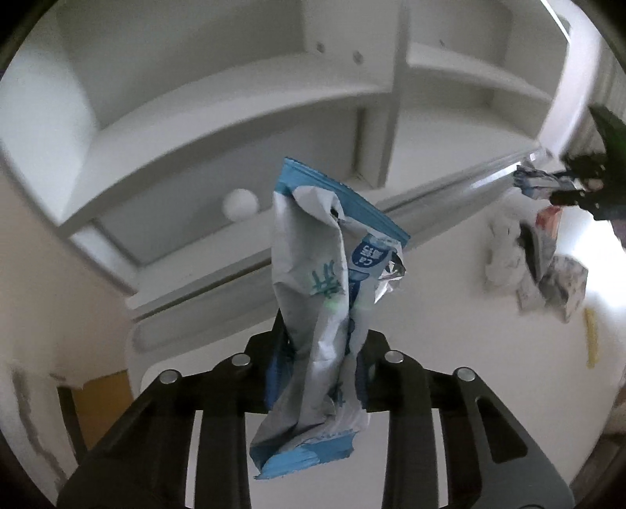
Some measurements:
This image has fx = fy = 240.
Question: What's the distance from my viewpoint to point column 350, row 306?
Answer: I'd say 9.5 centimeters.

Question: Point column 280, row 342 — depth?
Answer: The camera is 9.0 centimeters from point column 280, row 342.

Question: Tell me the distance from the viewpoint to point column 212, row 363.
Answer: 13.0 centimeters, roughly.

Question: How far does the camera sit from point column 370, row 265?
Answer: Its depth is about 10.0 centimeters.

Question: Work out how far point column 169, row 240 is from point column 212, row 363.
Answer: My estimate is 10.8 centimeters.

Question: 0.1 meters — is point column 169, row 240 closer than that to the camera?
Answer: nope

